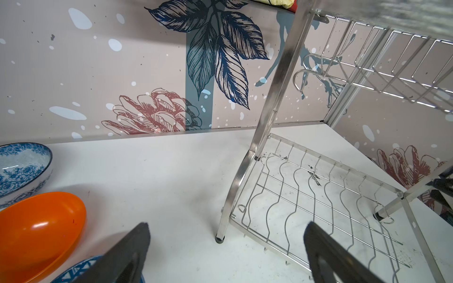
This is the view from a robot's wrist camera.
(1) If this photo were flipped top-to-bottom, on which side would the plain orange bowl located at <41, 223> appear, left or right?
Solution: left
(2) Which half of the frame is the worse place to drop a tool that must not touch the part of the blue-floral bowl located at <73, 273>, right or left?
Solution: left
